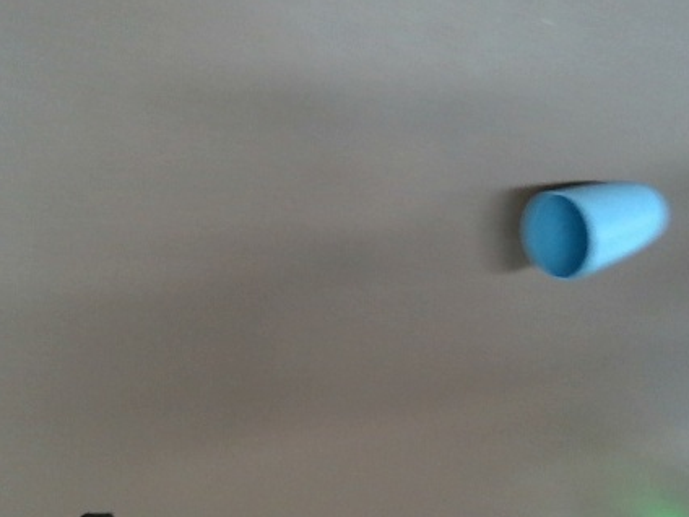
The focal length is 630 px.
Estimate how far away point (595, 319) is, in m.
0.644
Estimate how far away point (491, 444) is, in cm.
65.0
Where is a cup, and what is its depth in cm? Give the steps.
Position in the image: (592, 228)
Edge pixels: (520, 241), (668, 211)
Apparent size = sqrt((668 - 520)^2 + (241 - 211)^2) = 151 px
True size: about 13.2 cm
Depth = focal length * true size / apparent size = 630 * 13.2 / 151 = 55.1 cm
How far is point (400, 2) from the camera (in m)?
0.448
